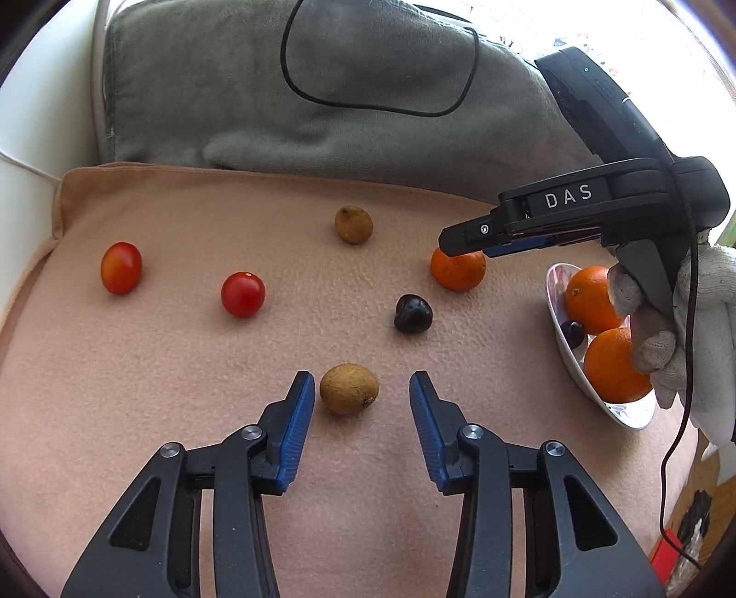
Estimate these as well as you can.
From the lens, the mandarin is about 19 centimeters away.
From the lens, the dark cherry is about 16 centimeters away.
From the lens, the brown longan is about 12 centimeters away.
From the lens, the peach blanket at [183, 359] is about 12 centimeters away.
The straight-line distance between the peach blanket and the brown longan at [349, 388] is 9 centimeters.
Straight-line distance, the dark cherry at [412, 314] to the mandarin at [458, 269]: 5 centimeters.
